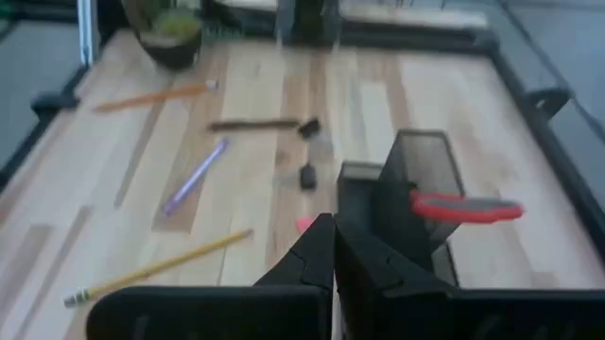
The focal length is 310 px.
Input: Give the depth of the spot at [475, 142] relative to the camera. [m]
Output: 0.469 metres
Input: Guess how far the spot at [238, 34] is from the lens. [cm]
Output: 58.1 centimetres
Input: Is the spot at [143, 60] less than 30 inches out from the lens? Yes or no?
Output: Yes
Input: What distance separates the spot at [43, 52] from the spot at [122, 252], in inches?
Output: 17.2 inches
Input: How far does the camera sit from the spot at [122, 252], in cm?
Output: 33.2 centimetres
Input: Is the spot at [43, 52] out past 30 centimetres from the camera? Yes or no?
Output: Yes
